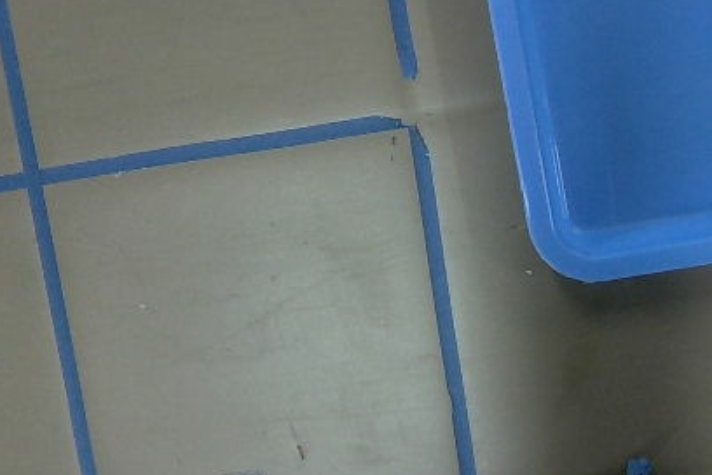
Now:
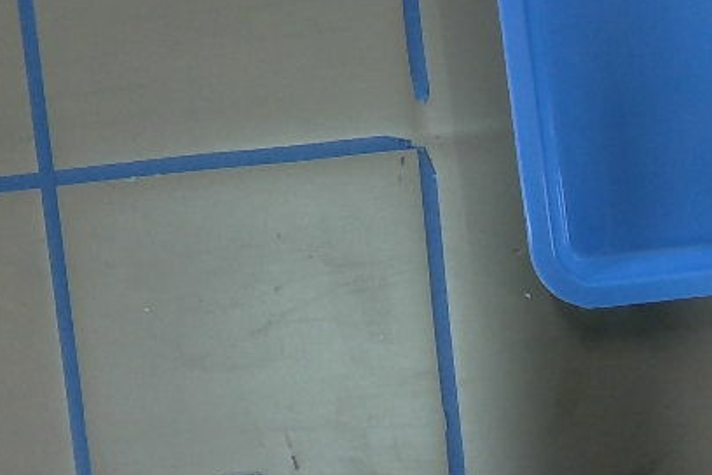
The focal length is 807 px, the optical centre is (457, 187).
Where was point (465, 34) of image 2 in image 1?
[450, 6]
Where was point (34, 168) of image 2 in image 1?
[18, 168]
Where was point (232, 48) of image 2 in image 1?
[212, 33]
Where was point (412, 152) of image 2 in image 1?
[403, 131]
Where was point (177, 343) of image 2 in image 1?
[174, 337]
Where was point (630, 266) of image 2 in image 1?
[632, 236]
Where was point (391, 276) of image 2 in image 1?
[388, 259]
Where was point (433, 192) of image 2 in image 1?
[426, 171]
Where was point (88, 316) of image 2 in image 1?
[83, 316]
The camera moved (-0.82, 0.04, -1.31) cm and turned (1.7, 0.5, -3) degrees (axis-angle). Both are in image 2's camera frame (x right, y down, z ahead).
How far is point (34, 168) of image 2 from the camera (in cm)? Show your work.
In image 1: (18, 168)
Lens distortion: small
With the camera's turn undone = (18, 168) rotated by (-1.7, -0.5, 3) degrees = (10, 169)
Shift in x = 10 - 34 = -24 px
Pixels from centre = 10 - 457 = -447 px
Depth = (focal length * move right - pixels from centre * move ahead) / shift = (807 * (-0.82) - (-447) * (-1.31)) / (-24) = (-661.74 - 585.57) / (-24) = -1247.31 / (-24) = 52.0 cm
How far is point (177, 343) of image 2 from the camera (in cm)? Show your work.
In image 1: (174, 337)
Lens distortion: small
With the camera's turn undone = (174, 337) rotated by (-1.7, -0.5, 3) degrees = (156, 347)
Shift in x = 156 - 177 = -21 px
Pixels from centre = 156 - 457 = -301 px
Depth = (focal length * move right - pixels from centre * move ahead) / shift = (807 * (-0.82) - (-301) * (-1.31)) / (-21) = (-661.74 - 394.31) / (-21) = -1056.05 / (-21) = 50.3 cm
